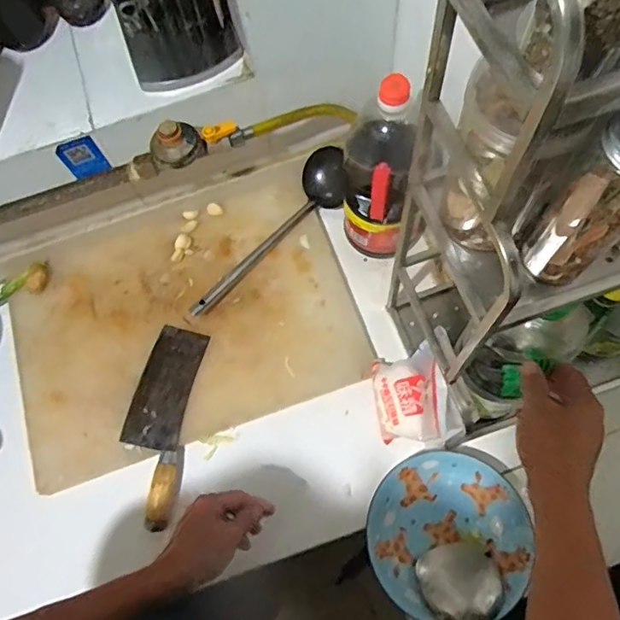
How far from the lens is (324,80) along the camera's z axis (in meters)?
0.695

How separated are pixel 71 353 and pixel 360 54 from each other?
57.1cm

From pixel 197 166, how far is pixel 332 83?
0.778 ft

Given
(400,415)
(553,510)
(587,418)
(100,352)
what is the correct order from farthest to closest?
(100,352) → (400,415) → (587,418) → (553,510)

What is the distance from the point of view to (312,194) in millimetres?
843

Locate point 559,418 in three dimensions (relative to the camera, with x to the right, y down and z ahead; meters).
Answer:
(0.205, 0.089, 0.438)

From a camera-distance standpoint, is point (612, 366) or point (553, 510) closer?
point (553, 510)

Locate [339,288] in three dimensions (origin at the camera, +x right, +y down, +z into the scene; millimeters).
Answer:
(43, -32, 783)

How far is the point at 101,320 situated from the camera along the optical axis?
0.781 meters

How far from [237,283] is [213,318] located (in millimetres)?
62

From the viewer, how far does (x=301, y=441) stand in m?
0.743

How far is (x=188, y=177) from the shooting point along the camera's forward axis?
0.804 m

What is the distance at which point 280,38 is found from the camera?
2.082 ft

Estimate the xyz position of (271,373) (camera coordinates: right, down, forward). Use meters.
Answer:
(-0.054, 0.090, 0.756)

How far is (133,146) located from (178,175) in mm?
104

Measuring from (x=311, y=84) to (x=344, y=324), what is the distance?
0.326 meters

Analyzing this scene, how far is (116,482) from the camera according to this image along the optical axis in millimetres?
730

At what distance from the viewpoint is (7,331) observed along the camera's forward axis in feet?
2.647

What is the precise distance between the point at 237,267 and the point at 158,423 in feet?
0.811

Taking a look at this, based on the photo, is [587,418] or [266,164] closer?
[587,418]

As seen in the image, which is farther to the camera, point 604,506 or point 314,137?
point 314,137

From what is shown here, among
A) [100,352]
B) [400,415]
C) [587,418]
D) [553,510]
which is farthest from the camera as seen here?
[100,352]

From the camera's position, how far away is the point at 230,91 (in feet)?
2.202
